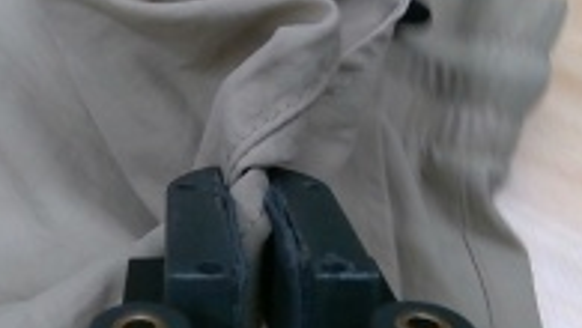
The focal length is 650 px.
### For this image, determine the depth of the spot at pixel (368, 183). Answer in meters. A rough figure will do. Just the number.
0.19

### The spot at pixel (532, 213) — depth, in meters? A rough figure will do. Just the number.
0.21

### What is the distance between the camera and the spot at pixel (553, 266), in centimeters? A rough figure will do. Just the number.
21

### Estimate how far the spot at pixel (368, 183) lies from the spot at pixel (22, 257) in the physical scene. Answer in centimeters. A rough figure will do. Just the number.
10

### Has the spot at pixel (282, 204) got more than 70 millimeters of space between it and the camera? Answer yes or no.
Yes.

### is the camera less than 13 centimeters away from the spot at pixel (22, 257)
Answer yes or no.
No.

